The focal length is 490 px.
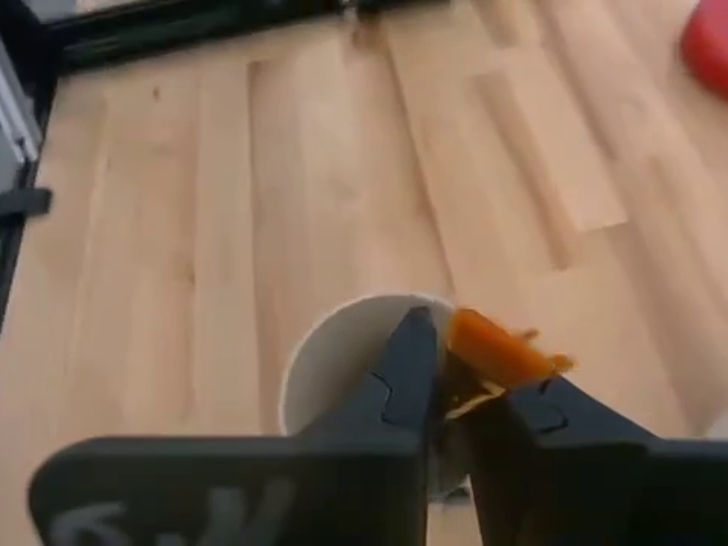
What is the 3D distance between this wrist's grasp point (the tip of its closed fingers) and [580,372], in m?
0.219

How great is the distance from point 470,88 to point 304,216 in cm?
18.3

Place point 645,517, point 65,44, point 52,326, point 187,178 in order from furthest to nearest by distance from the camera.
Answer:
point 65,44 → point 187,178 → point 52,326 → point 645,517

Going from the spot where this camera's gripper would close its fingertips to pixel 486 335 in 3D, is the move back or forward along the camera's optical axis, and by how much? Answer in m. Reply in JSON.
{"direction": "back", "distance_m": 0.021}

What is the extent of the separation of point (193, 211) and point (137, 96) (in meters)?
0.166

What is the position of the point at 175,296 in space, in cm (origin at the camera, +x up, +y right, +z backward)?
(-1.7, -13.6, -36.9)

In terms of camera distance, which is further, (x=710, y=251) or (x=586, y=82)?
(x=586, y=82)

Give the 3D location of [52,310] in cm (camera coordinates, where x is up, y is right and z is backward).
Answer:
(-2.8, -23.0, -38.3)

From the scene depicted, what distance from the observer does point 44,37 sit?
491mm

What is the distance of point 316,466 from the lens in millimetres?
35

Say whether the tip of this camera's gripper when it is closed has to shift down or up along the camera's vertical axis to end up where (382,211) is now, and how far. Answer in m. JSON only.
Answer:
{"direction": "up", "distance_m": 0.065}

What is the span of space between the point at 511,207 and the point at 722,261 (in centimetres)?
14.4

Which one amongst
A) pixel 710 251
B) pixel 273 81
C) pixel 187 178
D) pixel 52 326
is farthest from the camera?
pixel 273 81

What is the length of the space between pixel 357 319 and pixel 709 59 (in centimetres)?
36.8

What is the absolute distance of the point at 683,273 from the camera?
0.307 metres

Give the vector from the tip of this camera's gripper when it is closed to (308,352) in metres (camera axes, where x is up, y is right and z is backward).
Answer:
(-0.013, -0.041, -0.091)

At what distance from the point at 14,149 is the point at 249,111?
0.217 m

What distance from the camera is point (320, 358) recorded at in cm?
20.5

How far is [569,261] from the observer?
1.068ft

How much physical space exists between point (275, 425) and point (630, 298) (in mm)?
241

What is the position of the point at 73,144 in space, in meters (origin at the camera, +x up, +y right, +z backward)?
(0.117, -0.263, -0.469)

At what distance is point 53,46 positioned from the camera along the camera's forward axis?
502 mm

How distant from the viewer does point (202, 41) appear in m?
0.507

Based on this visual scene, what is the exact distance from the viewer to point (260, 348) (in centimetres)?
33.7

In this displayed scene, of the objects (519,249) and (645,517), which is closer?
(645,517)

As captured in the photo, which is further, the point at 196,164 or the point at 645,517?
the point at 196,164

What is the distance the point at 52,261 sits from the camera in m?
0.405
